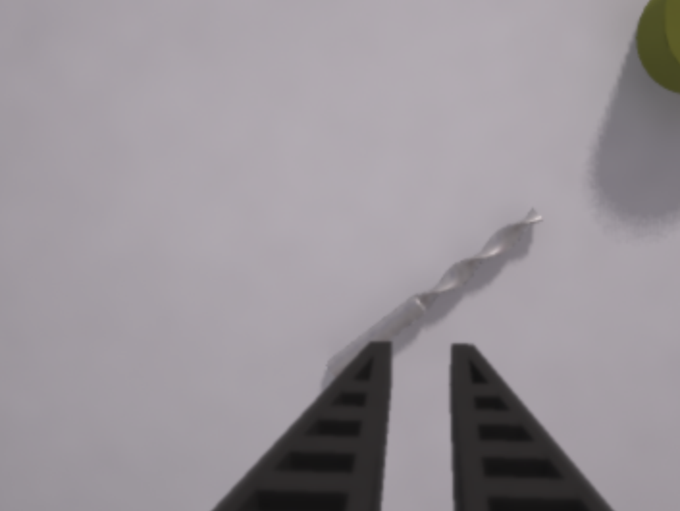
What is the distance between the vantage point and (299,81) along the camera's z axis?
17.7 centimetres

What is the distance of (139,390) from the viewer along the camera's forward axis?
210 millimetres

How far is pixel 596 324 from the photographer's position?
17.3cm

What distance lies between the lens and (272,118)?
182 millimetres

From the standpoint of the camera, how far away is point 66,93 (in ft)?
0.636

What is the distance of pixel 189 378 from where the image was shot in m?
0.205

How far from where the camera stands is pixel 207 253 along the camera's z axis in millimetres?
195

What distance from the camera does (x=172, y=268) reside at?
198 mm
